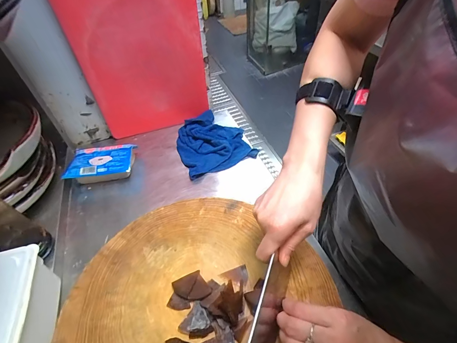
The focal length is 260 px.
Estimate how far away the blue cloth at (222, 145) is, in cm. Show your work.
Opposite edges: (178, 154), (243, 129)
Physical size ≈ 18.8 cm
Size in the image = √((243 - 178)² + (154 - 129)²) = 70 px
Distance = focal length × physical size / size in the image = 260 × 18.8 / 70 = 69.8 cm
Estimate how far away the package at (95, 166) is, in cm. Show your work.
Opposite edges: (65, 170), (133, 163)
Physical size ≈ 17.0 cm
Size in the image = √((133 - 65)² + (170 - 163)²) = 68 px
Distance = focal length × physical size / size in the image = 260 × 17.0 / 68 = 65.0 cm
